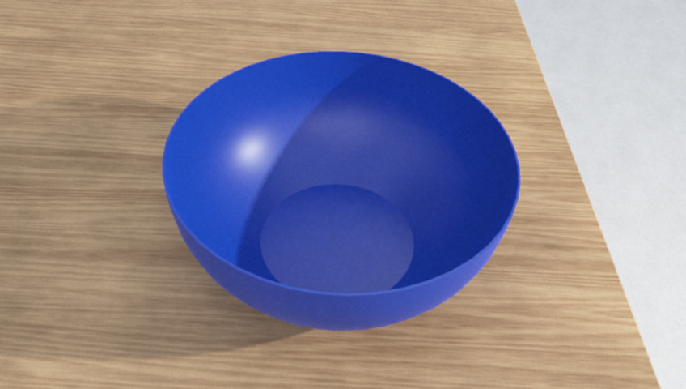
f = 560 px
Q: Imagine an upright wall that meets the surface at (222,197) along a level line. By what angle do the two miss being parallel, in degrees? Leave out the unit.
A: 46
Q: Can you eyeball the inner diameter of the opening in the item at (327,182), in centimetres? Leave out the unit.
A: 17.3
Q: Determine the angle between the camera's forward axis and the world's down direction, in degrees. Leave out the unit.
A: 44
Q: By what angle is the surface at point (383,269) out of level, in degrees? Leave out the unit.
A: 0
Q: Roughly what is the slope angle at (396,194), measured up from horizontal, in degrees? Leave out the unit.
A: 35
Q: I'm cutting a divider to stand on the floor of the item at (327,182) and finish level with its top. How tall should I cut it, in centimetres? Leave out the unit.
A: 7.2
